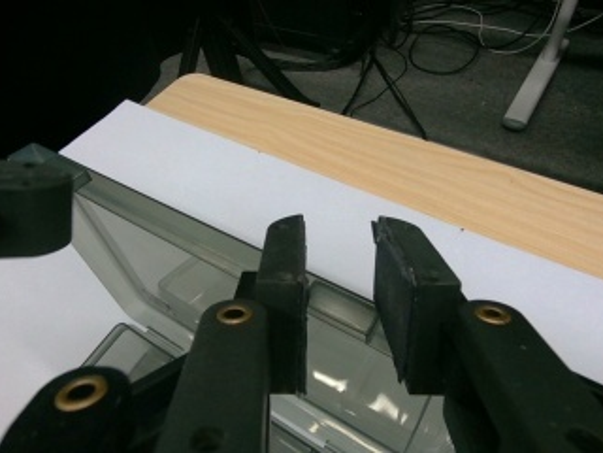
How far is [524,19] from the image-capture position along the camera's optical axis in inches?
62.10

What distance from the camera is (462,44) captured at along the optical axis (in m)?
1.54

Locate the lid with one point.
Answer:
(193, 255)

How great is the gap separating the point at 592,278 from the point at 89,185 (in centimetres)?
30.6

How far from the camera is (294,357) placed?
77mm

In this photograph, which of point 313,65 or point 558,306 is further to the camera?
point 313,65

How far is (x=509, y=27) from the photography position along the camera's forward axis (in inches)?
61.55

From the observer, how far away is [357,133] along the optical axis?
1.392 ft

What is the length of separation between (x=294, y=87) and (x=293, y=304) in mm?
1449

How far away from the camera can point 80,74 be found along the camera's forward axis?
1.11 m

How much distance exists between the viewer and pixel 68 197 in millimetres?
118

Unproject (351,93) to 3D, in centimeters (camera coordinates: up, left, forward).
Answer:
(47.3, -17.8, 145.6)

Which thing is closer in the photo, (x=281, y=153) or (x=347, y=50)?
(x=281, y=153)

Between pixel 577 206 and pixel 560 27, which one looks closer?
pixel 577 206

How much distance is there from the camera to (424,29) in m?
1.64

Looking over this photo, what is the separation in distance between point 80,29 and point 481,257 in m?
1.20

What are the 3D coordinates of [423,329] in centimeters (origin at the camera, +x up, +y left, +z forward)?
(-1.9, -2.2, 7.5)

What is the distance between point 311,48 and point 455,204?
1.39m
